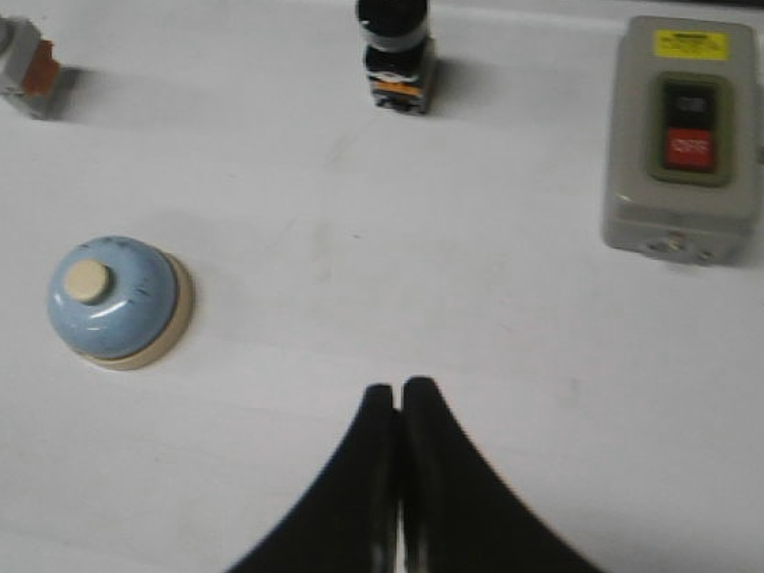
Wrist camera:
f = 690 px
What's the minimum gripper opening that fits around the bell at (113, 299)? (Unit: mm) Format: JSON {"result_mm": 64}
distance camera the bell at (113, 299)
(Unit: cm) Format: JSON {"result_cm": 31}
